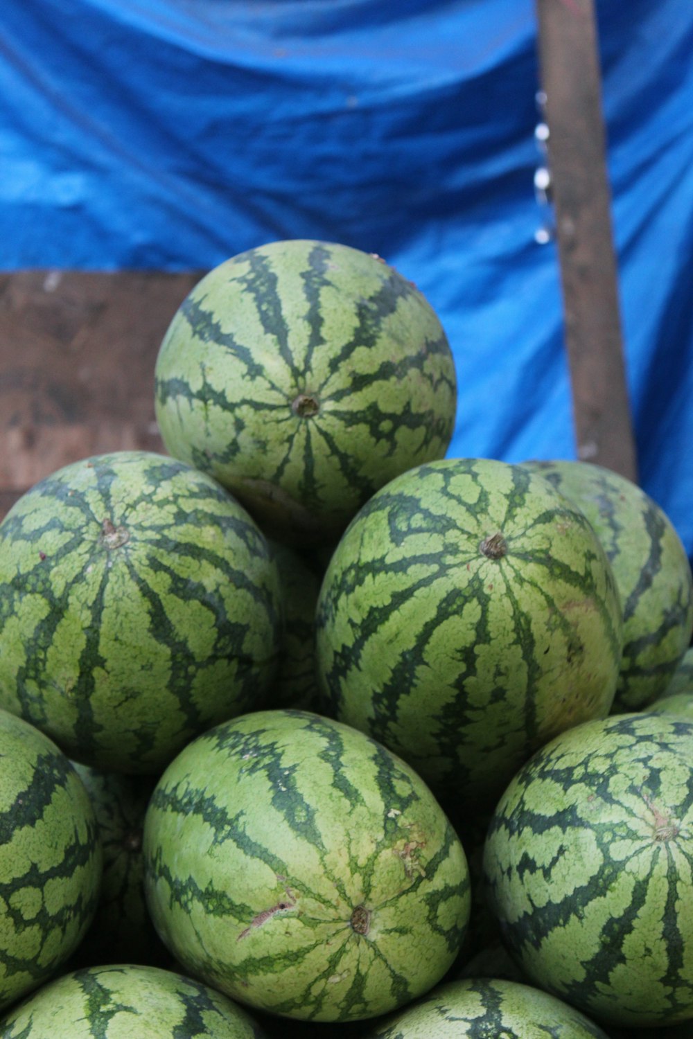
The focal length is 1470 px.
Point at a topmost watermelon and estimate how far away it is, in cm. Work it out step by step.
Pixel: (305, 384)
Edges: (157, 382), (454, 384)
Size in the image = √((454 − 157)² + (384 − 382)²) = 297 px
True size ≈ 23.8 cm
Distance = focal length × true size / size in the image = 1470 × 23.8 / 297 = 117.8 cm
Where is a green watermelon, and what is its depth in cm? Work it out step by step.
Pixel: (468, 623)
Edges: (450, 798), (481, 458)
Size in the image = √((481 − 450)² + (798 − 458)²) = 341 px
True size ≈ 24.6 cm
Distance = focal length × true size / size in the image = 1470 × 24.6 / 341 = 106.0 cm
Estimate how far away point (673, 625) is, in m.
1.25
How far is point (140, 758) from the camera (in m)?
1.12
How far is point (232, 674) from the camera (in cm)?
110.6
